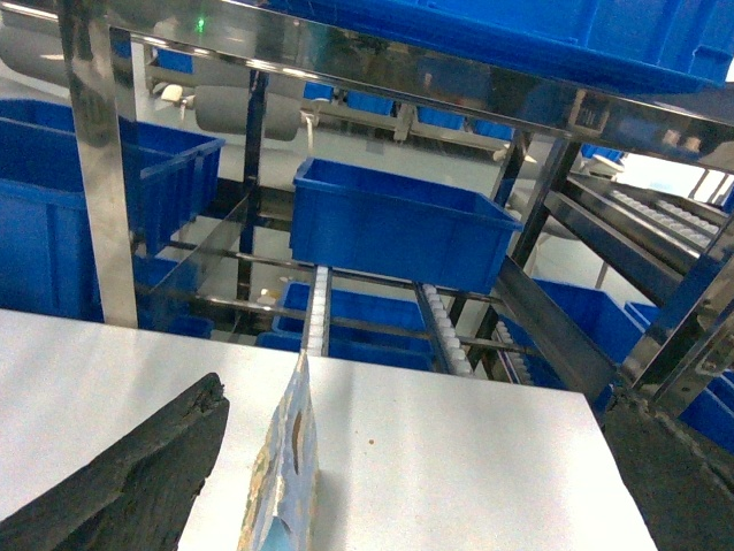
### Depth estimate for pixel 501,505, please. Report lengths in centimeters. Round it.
43 centimeters

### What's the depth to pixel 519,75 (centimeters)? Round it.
37 centimeters

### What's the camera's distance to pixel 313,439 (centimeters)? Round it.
36 centimeters

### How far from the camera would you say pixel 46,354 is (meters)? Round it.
0.48 meters

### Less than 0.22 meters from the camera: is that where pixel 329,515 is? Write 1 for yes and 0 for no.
0

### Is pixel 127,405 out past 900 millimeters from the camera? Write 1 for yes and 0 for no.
0

